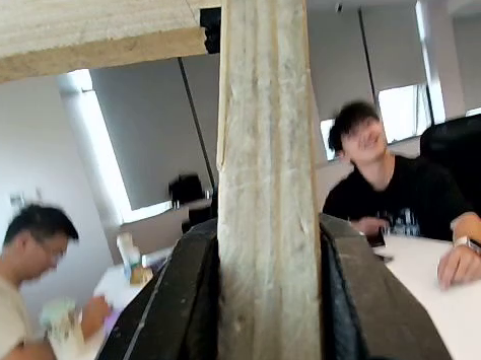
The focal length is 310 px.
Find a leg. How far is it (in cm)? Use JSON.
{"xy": [269, 194], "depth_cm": 7.5}
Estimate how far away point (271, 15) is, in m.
0.09
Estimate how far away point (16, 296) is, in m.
0.88
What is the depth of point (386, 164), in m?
1.06
